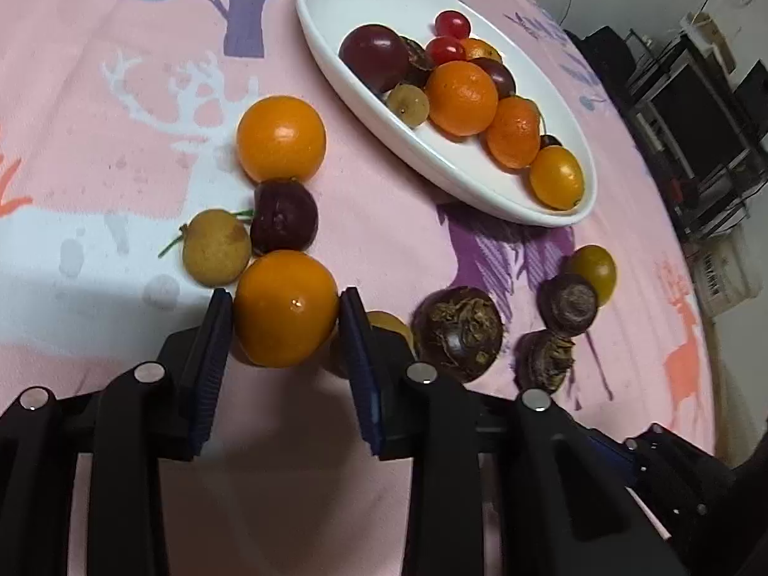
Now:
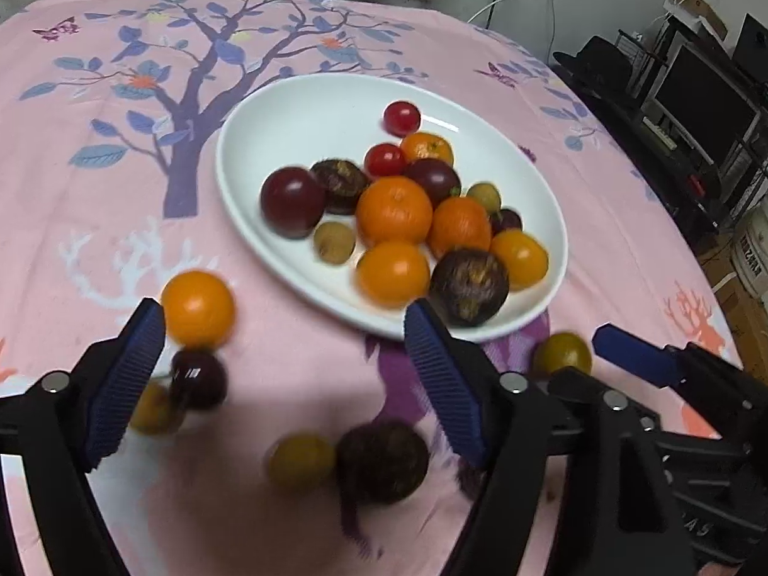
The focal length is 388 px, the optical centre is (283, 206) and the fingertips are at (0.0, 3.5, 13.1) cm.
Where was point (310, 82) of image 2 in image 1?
out of view
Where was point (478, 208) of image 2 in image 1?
[533, 113]
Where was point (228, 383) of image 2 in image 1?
[319, 220]
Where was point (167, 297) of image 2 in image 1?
[248, 125]
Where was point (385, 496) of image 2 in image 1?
[470, 369]
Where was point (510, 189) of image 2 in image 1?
[542, 117]
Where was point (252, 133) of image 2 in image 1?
out of view
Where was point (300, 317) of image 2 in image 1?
[380, 170]
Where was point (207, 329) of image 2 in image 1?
[300, 157]
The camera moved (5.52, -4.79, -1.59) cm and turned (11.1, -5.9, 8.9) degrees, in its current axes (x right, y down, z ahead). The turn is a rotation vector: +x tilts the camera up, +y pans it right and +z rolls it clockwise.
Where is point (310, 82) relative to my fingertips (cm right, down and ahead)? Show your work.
Match in image 1: out of view, so can't triangulate
Estimated depth ≈ 32.0 cm
Right of the camera ≈ 2.3 cm
Down from the camera ≈ -10.6 cm
From the fingertips = (right, down, depth) - fingertips = (2.3, -10.6, 32.0) - (0.0, 3.5, 13.1) = (2.3, -14.1, 18.9) cm
Is that point where the fingertips would close? no
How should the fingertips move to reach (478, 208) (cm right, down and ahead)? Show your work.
Match in image 1: (533, 113)
Lens distortion: too large to triangulate
Estimated depth ≈ 21.4 cm
Right of the camera ≈ 11.8 cm
Down from the camera ≈ 0.2 cm
From the fingertips = (right, down, depth) - fingertips = (11.8, 0.2, 21.4) - (0.0, 3.5, 13.1) = (11.8, -3.3, 8.3) cm
Is that point where the fingertips would close? no
